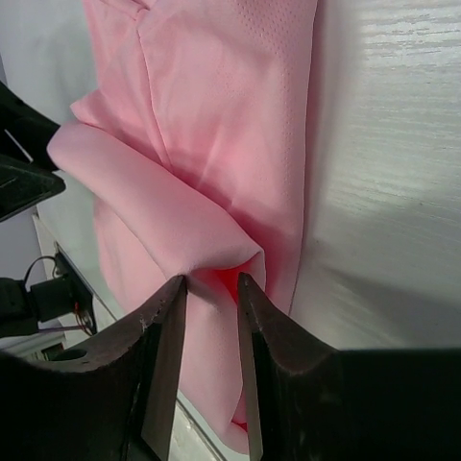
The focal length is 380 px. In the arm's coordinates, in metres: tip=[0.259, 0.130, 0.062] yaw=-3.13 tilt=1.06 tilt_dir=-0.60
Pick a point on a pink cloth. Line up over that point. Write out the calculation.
Pink cloth: at (187, 141)
Where the gripper would land: (259, 267)
Gap right in the picture ~ -0.062 m
Gap up in the picture ~ 0.047 m
Picture right, in the arm's axes = (cos(yaw), sin(yaw)) = (cos(-3.13), sin(-3.13)) = (-1.000, -0.012)
Picture up, in the arm's axes = (-sin(yaw), cos(yaw)) = (0.012, -1.000)
Move = gap right * picture right + gap up * picture up = -0.062 * (-1.000, -0.012) + 0.047 * (0.012, -1.000) = (0.063, -0.046) m
Goal = tip + move = (0.259, 0.130) + (0.063, -0.046) = (0.322, 0.084) m
Distance to move = sqrt(0.063**2 + (-0.046)**2) = 0.078 m
Already lined up (within 0.02 m)? 0.078 >= 0.02, so no
